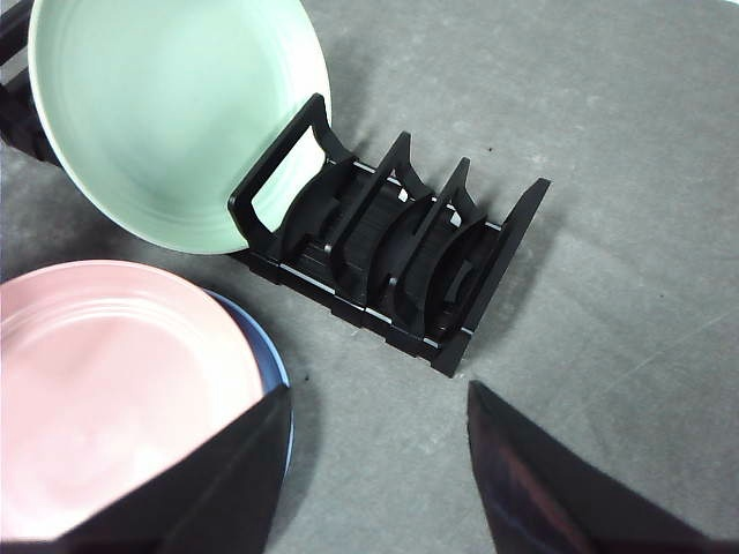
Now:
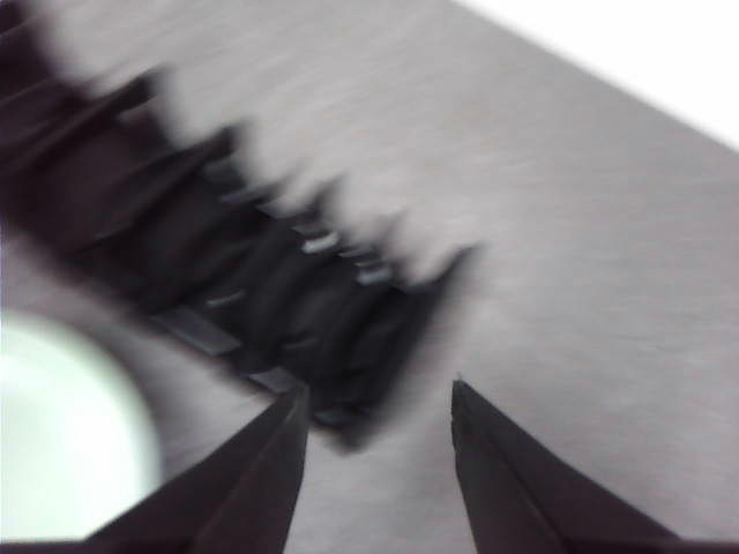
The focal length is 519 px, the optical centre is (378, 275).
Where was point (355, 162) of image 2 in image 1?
[440, 111]
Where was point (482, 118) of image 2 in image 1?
[566, 50]
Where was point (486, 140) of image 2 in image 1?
[571, 72]
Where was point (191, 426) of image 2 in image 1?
[318, 352]
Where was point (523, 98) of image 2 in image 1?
[610, 24]
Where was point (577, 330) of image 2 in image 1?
[671, 255]
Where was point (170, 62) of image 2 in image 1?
hidden
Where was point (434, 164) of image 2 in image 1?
[518, 104]
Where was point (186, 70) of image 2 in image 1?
hidden
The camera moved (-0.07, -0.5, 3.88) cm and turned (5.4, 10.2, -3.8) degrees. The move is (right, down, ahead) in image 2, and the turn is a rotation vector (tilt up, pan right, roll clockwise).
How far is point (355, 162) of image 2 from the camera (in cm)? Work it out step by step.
Same point in image 1: (440, 111)
Lens distortion: small
Corrected for the turn = (440, 111) rotated by (-5.4, -10.2, 3.8) degrees = (356, 166)
Disparity in y = 166 - 162 = 4 px, too small to triangulate
Estimated depth ≈ 41.7 cm
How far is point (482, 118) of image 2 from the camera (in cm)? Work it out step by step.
Same point in image 1: (566, 50)
Lens distortion: small
Corrected for the turn = (566, 50) rotated by (-5.4, -10.2, 3.8) degrees = (474, 124)
Disparity in x = 474 - 482 = -8 px, too small to triangulate
Estimated depth ≈ 47.8 cm
